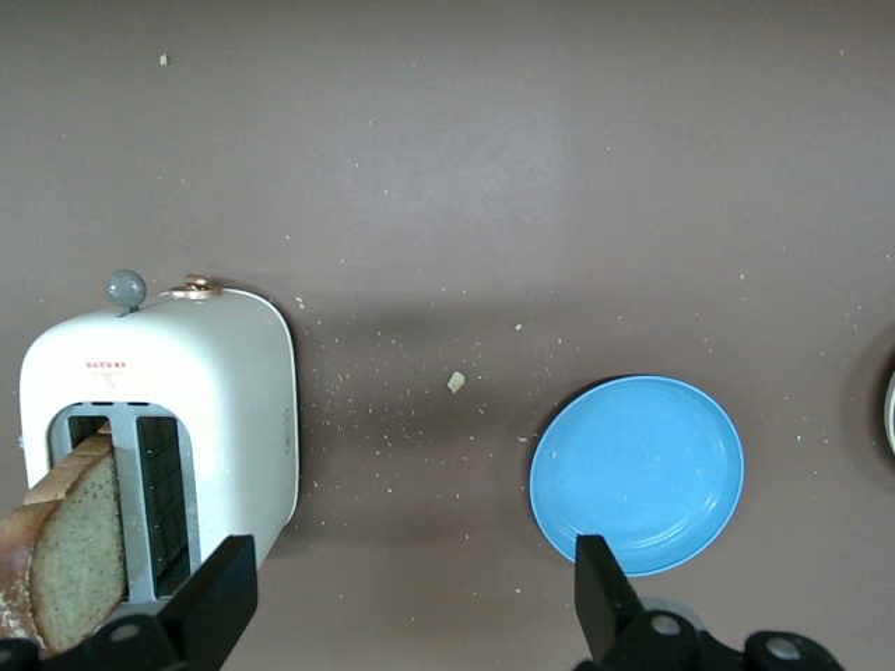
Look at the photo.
### For someone behind the camera facing the same way, is the blue plate at (638,462) on their left-hand side?
No

### Seen from the camera, would moving rightward make the gripper's sideways miss of the toaster worse?
Yes

### Were the toaster dragged directly toward the gripper, would it drift left or right in this view?
Right

### Suppose the blue plate at (638,462) gets bumped leftward in the photo. Does that move it toward the centre?
Yes

